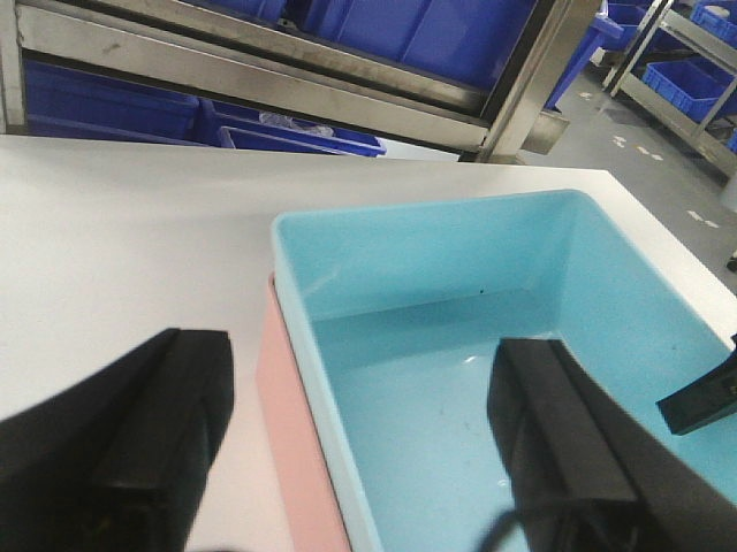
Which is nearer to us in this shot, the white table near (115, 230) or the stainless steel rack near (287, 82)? The white table.
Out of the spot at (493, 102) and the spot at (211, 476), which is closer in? The spot at (211, 476) is closest.
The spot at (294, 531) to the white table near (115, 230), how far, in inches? Best guess: 11.3 in.
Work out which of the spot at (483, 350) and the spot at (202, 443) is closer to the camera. The spot at (202, 443) sits closer.
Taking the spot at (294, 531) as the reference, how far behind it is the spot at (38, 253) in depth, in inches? The spot at (38, 253) is 4.3 in farther back.
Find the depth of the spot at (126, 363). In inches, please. Around 3.7 in.
